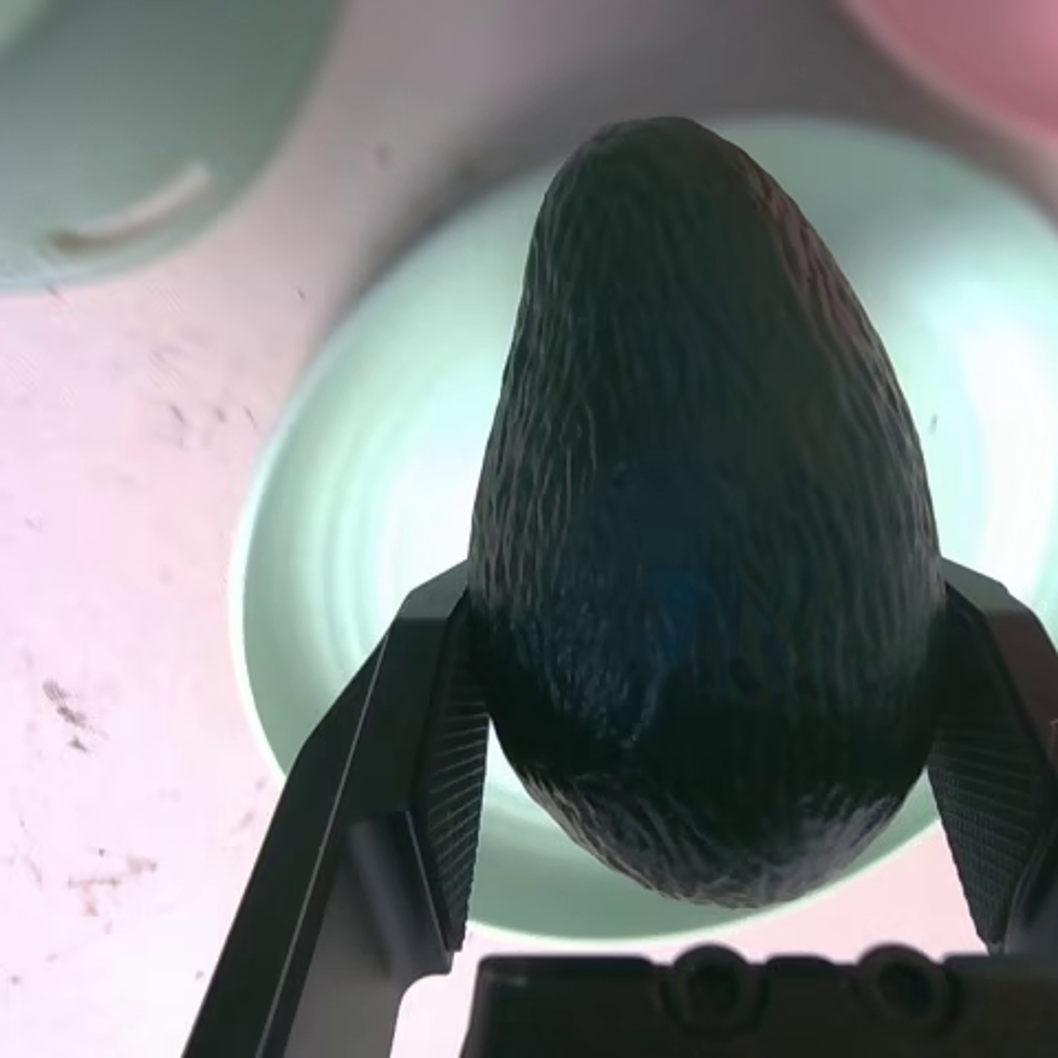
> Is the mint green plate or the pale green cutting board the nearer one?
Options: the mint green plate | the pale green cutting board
the pale green cutting board
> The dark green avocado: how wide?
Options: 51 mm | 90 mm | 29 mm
51 mm
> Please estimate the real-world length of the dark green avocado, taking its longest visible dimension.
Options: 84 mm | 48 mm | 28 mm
84 mm
